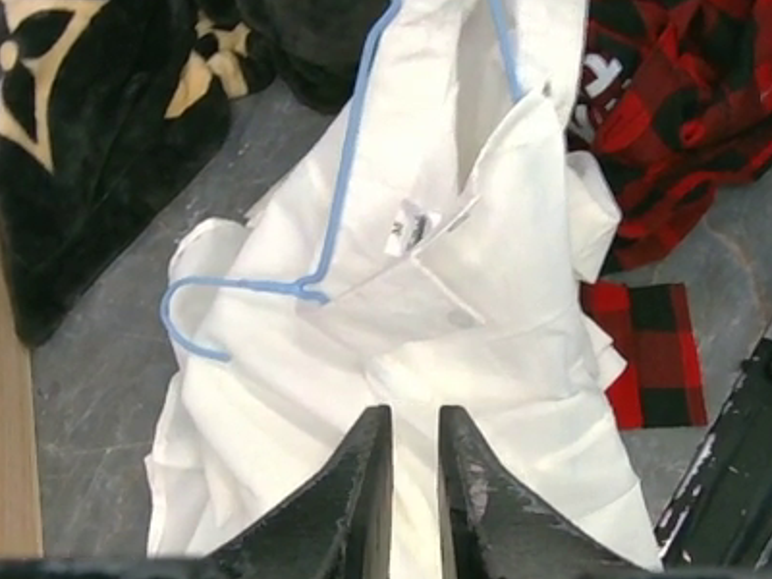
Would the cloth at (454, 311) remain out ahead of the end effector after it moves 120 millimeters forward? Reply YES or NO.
YES
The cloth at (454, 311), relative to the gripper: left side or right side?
right
